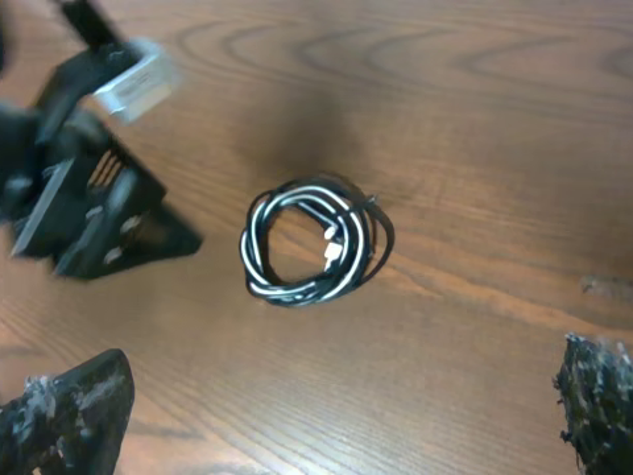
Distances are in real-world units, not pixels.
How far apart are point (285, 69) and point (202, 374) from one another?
1.156 ft

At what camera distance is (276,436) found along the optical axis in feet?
1.20

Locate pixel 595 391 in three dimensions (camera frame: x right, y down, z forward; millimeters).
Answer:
(53, 29, 79)

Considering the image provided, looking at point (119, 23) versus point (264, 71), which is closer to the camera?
point (264, 71)

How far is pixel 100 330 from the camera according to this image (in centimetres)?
46.6

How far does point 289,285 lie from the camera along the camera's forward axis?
39.4 centimetres

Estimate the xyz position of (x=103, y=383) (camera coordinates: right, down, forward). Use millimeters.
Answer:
(-42, 29, 86)

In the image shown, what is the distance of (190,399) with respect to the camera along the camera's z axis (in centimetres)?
40.3

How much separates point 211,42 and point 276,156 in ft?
0.72

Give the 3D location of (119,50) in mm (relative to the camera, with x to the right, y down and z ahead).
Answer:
(-109, -103, 239)

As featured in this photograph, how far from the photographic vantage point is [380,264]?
0.39 m

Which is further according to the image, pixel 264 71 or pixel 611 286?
pixel 264 71

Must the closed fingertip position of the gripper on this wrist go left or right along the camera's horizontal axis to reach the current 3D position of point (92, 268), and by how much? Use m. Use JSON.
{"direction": "left", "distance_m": 0.131}

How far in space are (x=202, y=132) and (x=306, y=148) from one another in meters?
0.14

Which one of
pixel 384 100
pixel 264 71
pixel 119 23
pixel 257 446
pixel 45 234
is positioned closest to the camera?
pixel 45 234

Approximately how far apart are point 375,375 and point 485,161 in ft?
0.71

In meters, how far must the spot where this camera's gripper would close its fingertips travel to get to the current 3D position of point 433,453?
0.27

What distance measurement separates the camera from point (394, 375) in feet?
1.15

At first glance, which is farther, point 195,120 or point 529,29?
point 195,120

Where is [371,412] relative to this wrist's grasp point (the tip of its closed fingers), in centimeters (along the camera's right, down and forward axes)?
(4.1, 10.8, 25.1)

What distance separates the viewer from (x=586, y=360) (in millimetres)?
84

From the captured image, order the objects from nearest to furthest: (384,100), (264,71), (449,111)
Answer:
(449,111)
(384,100)
(264,71)

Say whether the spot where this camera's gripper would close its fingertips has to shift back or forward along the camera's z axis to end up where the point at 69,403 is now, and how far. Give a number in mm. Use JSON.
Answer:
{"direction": "back", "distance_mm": 19}

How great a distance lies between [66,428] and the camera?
7.5cm

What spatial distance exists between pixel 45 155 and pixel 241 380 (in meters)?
0.25

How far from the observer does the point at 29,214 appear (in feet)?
0.80

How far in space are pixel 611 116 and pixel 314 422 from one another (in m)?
0.37
